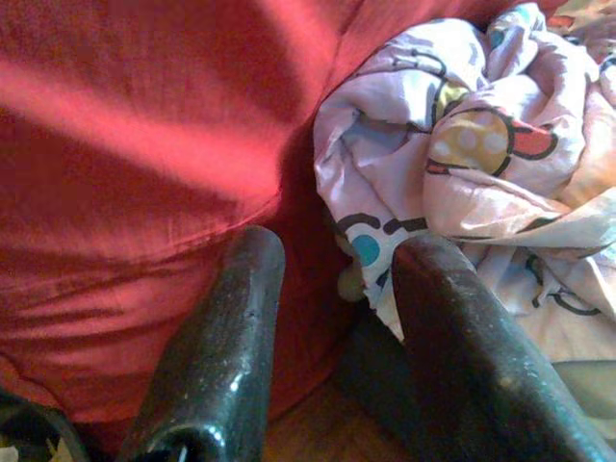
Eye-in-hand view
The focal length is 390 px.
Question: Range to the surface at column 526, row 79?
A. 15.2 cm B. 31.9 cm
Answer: B. 31.9 cm

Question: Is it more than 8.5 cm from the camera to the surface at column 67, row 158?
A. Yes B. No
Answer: A. Yes

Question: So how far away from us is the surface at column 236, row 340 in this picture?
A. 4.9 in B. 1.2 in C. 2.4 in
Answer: C. 2.4 in

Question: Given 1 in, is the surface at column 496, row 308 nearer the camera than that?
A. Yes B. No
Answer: B. No

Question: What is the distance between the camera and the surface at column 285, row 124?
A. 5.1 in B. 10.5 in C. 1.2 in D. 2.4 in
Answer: B. 10.5 in

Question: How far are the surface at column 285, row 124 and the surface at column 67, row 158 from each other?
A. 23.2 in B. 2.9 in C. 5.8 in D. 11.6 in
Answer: C. 5.8 in

